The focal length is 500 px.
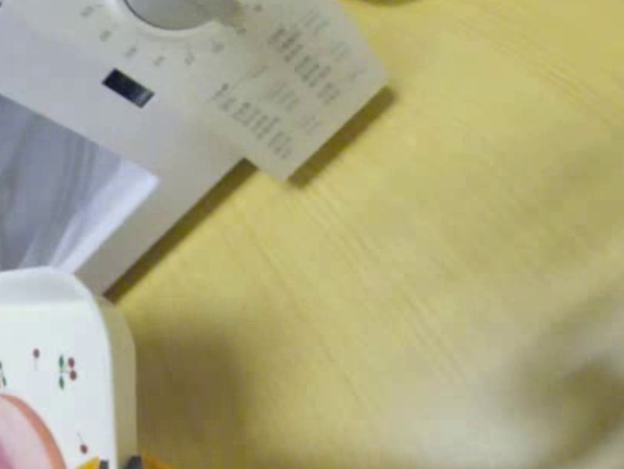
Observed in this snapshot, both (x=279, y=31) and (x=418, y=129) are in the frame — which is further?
(x=418, y=129)

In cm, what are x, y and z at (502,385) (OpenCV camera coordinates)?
(8.1, 6.1, 17.4)

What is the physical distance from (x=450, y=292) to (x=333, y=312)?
5.5 centimetres

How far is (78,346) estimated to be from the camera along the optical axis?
150 mm

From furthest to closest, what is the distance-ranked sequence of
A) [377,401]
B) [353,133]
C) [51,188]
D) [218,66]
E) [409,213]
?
1. [51,188]
2. [353,133]
3. [409,213]
4. [377,401]
5. [218,66]

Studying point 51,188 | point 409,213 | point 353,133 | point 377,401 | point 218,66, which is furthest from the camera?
point 51,188

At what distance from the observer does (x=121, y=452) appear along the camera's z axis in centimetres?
12.1

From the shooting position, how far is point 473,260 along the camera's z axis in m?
0.20

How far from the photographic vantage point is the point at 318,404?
8.04 inches

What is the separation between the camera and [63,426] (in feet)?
0.47

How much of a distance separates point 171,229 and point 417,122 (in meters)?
0.16

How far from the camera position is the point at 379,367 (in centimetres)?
20.0

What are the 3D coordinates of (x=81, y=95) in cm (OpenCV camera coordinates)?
(-8.9, -6.7, 17.6)

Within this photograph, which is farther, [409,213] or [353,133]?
[353,133]

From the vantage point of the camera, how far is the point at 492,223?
200 mm

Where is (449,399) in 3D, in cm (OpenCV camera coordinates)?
(6.1, 7.0, 18.2)

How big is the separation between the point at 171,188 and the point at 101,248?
2.25 inches

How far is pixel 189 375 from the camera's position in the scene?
24.0cm

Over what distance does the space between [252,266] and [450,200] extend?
0.350ft

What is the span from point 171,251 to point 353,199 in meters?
0.12

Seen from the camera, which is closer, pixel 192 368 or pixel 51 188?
pixel 192 368

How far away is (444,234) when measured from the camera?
0.685 feet
